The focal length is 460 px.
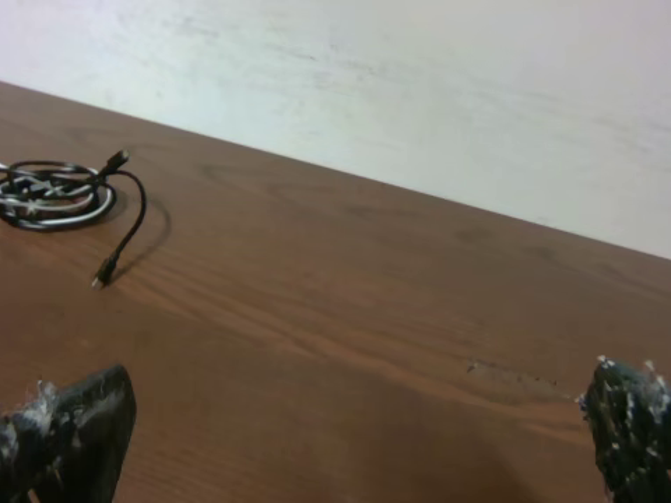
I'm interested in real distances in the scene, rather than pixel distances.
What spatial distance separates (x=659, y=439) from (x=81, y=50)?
0.779m

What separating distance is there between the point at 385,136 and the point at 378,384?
35.4 centimetres

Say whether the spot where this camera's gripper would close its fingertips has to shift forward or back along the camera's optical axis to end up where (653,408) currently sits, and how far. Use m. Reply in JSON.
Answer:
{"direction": "back", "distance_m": 0.022}

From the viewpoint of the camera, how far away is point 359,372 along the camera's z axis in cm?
32.7

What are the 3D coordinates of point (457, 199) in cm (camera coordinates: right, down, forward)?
(16.0, -6.9, 58.8)

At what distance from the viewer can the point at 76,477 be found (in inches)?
3.10

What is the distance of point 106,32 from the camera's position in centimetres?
62.5

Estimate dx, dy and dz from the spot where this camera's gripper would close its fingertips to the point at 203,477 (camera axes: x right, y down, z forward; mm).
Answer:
(-75, 88, 153)

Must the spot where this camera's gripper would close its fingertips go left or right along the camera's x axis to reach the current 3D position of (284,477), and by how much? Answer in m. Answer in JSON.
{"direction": "left", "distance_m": 0.031}

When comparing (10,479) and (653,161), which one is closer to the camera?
(10,479)

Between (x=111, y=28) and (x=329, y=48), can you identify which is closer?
(x=329, y=48)

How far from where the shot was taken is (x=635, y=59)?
0.461 metres

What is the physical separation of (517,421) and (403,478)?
0.099 metres

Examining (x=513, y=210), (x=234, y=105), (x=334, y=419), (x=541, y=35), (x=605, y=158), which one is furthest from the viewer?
(x=234, y=105)

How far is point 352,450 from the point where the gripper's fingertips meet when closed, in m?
0.198

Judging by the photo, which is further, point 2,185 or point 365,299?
point 2,185

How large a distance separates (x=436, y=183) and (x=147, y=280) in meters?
0.372

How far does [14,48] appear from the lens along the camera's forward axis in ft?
2.249

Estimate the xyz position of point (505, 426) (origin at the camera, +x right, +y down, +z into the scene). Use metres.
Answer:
(0.116, 0.119, 0.304)

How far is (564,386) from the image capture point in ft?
1.128

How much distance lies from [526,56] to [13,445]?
1.804ft

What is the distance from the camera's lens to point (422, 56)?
1.701 ft

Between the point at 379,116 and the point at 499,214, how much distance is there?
20.1cm

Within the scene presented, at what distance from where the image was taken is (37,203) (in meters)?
0.416

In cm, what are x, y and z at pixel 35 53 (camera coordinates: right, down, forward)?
(-44.2, -29.2, 67.7)

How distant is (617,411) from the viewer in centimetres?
8.2

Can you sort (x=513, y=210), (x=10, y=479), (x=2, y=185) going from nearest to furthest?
(x=10, y=479) → (x=2, y=185) → (x=513, y=210)
